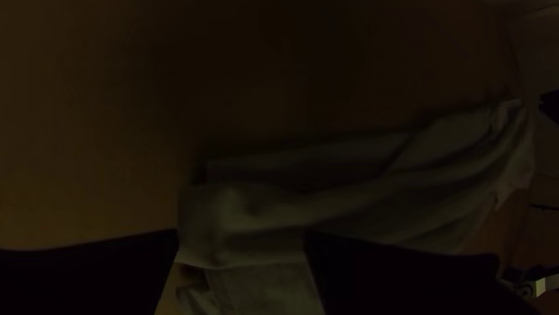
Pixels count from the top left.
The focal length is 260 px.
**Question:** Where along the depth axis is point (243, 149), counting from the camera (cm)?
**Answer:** 16.6 cm

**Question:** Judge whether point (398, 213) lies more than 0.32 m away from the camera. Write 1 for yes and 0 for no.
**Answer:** 0

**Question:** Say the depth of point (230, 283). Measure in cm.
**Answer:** 14.8 cm

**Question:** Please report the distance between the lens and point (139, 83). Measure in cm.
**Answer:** 14.0 cm

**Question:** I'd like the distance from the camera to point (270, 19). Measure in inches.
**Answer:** 6.9 in

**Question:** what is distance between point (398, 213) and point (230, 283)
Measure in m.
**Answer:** 0.132 m

